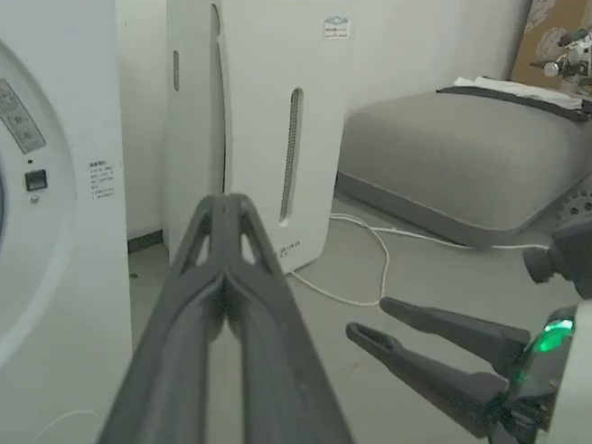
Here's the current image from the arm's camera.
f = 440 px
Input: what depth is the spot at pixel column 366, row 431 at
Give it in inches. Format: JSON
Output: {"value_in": 31.7}
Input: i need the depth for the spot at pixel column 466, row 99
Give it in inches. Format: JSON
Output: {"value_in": 59.2}
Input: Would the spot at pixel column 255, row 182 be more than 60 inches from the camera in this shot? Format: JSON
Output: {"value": false}
